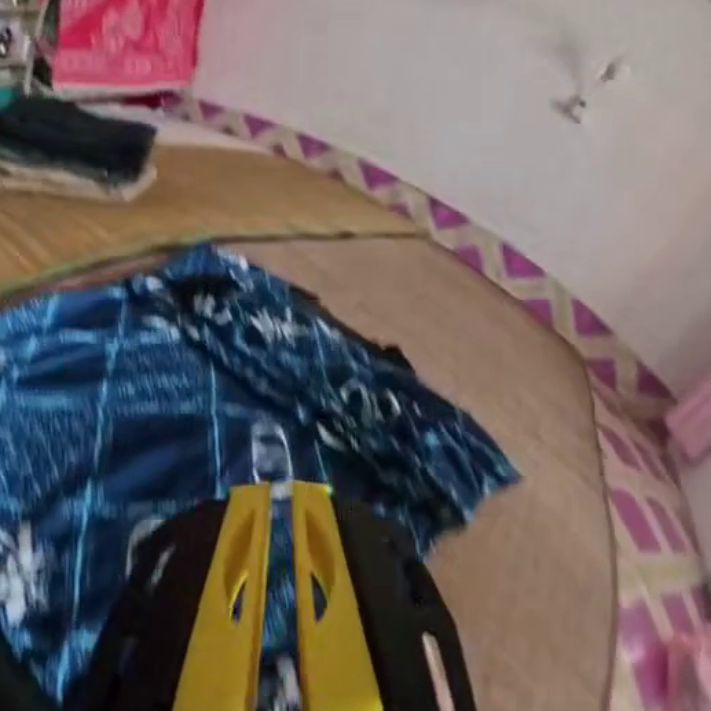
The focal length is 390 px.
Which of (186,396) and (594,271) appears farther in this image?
(594,271)

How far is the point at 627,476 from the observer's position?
0.932m

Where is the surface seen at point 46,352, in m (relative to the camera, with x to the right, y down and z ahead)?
(-0.332, -0.029, 0.349)

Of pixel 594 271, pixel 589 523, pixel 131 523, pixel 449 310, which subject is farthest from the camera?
pixel 594 271

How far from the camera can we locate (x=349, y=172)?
1.911 meters

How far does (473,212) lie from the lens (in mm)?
1719

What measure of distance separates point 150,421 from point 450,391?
50.8cm

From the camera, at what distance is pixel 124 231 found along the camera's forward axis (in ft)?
2.080

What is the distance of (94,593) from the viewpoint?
0.199 metres

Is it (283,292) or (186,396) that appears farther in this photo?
(283,292)

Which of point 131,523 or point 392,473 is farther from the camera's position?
point 392,473

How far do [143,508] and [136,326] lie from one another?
25.6 centimetres

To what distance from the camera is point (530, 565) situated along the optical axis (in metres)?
0.441

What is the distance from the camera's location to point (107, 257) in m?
0.546

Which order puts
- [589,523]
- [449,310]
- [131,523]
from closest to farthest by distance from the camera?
[131,523] < [589,523] < [449,310]

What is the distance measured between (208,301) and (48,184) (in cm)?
56.0

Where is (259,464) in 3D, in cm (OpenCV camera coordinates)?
(-9.3, 10.2, 35.6)

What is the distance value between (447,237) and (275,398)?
1553mm

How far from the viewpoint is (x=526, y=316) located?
153.9 cm

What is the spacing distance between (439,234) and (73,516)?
5.931ft

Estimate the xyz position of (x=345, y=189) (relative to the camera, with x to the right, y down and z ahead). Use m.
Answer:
(-0.023, -0.756, 1.760)

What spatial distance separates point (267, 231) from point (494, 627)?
87.2cm

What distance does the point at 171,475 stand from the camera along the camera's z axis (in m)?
0.308
